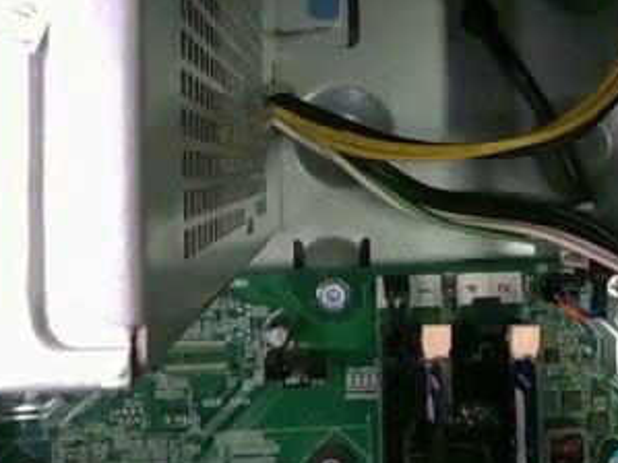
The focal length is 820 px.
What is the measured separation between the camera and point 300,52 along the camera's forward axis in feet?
0.715

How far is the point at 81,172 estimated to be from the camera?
67mm

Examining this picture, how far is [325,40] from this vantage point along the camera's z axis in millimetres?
218

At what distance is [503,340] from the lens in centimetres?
19.6

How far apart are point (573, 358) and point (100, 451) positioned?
0.122 meters

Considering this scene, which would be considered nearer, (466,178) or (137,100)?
(137,100)

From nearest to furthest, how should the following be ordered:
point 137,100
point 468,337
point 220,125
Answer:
point 137,100, point 220,125, point 468,337

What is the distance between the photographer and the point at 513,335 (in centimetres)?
18.9

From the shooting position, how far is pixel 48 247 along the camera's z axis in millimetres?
68

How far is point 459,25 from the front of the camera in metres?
0.215

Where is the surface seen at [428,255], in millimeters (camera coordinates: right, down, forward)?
(32, 6, 218)

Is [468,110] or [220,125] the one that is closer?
[220,125]

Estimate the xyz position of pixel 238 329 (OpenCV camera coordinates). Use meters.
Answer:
(-0.017, 0.024, 0.214)

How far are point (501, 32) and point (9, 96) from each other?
0.563ft

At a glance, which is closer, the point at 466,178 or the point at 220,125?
the point at 220,125

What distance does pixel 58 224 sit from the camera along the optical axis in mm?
68

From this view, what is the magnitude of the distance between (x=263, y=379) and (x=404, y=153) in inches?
2.75

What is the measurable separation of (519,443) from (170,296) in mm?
139

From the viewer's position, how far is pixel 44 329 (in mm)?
69

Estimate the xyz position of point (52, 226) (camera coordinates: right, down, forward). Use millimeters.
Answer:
(-20, -1, 68)

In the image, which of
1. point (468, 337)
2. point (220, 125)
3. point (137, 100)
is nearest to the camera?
point (137, 100)

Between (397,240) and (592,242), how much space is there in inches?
1.99

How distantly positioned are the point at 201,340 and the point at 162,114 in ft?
0.472
